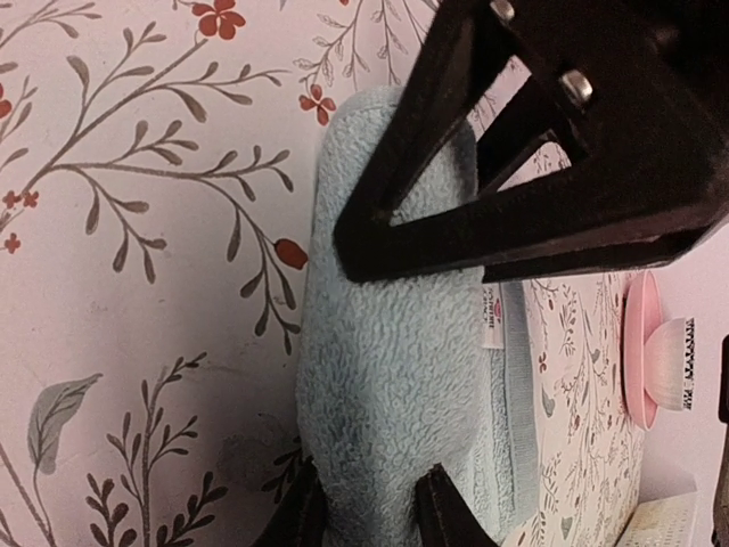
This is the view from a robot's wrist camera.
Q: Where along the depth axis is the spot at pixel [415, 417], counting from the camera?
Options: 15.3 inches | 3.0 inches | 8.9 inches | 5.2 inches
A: 3.0 inches
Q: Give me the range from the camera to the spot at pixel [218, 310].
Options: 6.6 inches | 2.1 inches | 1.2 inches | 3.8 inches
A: 3.8 inches
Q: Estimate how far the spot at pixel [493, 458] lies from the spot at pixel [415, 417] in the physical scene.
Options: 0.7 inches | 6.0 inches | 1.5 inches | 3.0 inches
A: 3.0 inches
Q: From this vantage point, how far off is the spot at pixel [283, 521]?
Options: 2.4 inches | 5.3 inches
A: 2.4 inches
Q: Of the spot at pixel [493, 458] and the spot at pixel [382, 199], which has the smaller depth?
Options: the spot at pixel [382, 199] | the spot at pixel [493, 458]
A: the spot at pixel [382, 199]
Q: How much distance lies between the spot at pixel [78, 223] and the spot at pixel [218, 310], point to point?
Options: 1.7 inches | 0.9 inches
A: 1.7 inches
